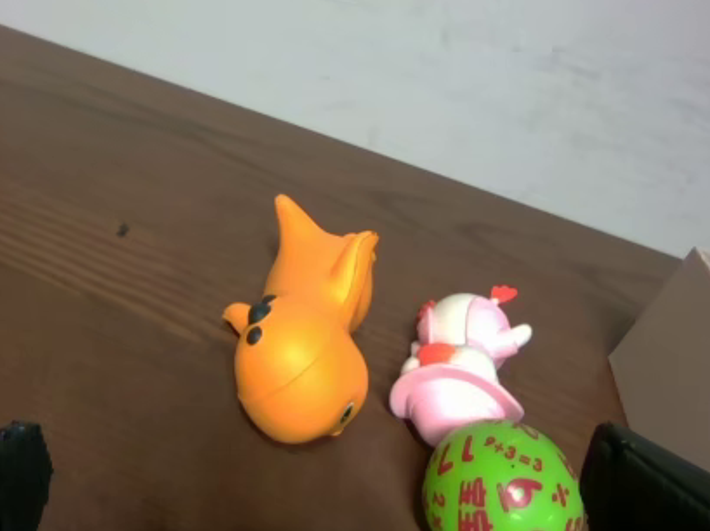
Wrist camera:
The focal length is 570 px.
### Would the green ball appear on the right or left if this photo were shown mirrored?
Left.

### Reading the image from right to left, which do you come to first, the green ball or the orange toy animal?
The green ball.

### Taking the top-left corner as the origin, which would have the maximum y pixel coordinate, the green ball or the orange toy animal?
The green ball.

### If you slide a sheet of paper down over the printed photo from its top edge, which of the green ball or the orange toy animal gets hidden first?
The orange toy animal.

